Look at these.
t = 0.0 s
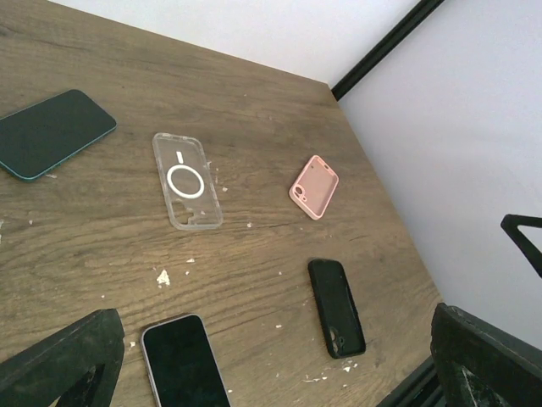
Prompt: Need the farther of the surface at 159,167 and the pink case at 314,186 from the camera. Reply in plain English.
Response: My answer is the pink case at 314,186.

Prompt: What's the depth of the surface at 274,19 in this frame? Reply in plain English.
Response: Somewhere near 0.670 m.

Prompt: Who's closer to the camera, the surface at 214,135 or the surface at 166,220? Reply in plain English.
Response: Closer: the surface at 166,220

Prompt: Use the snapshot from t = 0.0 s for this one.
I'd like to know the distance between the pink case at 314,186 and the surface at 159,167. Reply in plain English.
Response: The distance is about 0.308 m.

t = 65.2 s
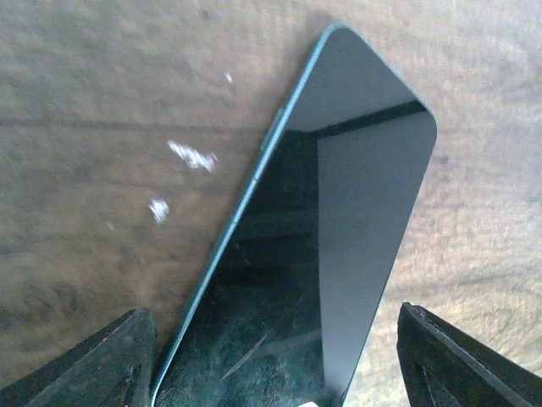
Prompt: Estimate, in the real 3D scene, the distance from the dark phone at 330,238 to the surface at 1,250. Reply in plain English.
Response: Close to 0.099 m.

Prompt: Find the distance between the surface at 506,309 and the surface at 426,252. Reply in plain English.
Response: Roughly 0.080 m in a straight line.

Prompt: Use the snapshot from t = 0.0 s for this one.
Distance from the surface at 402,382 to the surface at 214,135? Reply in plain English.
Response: That's roughly 0.513 m.

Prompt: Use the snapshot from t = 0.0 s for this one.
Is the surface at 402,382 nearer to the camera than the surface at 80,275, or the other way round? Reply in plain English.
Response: Should be the surface at 80,275.

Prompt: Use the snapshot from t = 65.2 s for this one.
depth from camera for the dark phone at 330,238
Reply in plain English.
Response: The dark phone at 330,238 sits about 0.125 m away.

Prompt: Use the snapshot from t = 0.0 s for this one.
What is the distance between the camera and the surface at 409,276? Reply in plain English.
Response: I'd say 0.705 m.

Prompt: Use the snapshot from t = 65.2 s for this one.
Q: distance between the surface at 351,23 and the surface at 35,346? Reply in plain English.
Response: 0.151 m

